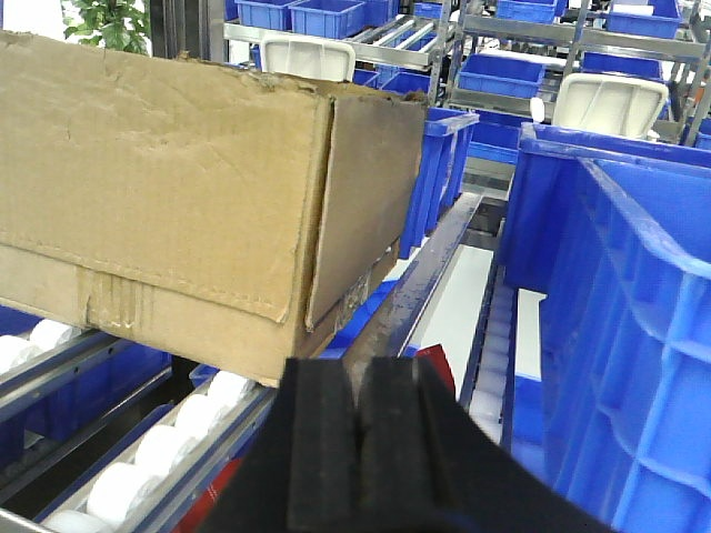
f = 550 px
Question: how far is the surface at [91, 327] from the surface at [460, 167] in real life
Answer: 65.4 centimetres

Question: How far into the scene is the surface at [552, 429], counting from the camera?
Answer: 38.7 centimetres

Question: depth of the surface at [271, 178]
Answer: 32.6 centimetres

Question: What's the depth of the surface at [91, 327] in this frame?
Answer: 40.3 centimetres

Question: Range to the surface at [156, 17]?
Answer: 87.6 centimetres

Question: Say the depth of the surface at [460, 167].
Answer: 91.0 centimetres

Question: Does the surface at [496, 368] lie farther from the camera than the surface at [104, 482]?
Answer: yes

